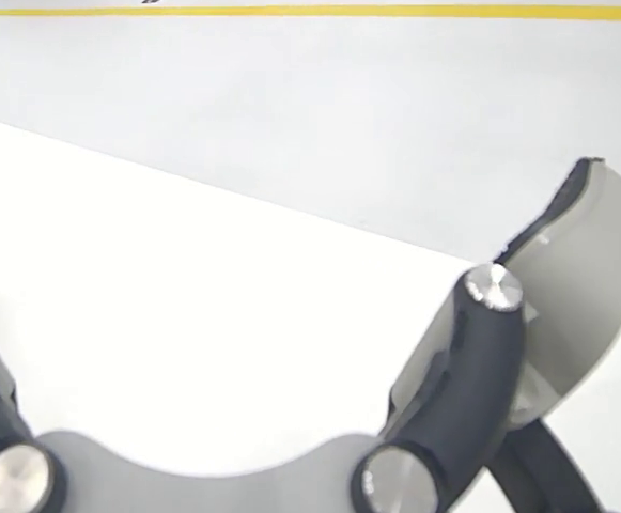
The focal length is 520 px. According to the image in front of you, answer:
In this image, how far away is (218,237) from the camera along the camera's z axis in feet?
1.348

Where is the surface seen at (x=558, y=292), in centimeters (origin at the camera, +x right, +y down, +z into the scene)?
(4.0, 0.5, 9.1)

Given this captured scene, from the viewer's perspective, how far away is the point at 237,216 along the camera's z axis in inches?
16.57

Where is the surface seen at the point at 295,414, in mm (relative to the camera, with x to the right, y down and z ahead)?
(-9, 87, 316)

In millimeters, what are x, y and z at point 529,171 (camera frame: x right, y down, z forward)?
(503, -197, 1207)

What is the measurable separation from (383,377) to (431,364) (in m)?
0.239

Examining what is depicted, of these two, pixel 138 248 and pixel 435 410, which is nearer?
pixel 435 410

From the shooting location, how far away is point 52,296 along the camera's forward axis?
40.8cm

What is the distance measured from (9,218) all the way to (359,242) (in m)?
0.352

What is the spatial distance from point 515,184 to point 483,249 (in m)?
0.202

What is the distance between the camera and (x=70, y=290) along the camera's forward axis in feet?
1.339

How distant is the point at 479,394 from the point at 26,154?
0.604 m

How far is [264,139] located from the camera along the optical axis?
1443mm

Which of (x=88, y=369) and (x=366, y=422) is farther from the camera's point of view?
(x=88, y=369)

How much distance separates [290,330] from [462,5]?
1.753 m

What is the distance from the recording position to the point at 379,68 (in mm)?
1578

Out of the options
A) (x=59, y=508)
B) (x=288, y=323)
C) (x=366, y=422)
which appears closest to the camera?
(x=59, y=508)

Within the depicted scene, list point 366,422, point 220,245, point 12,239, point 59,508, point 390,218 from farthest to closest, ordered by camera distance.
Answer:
point 390,218 > point 12,239 > point 220,245 > point 366,422 > point 59,508

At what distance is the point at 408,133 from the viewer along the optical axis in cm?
135.8

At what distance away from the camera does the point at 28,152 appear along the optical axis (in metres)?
0.552

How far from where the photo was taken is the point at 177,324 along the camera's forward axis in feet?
1.209

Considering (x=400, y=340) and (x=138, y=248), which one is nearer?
(x=400, y=340)

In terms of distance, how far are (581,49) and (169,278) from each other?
153.0 centimetres
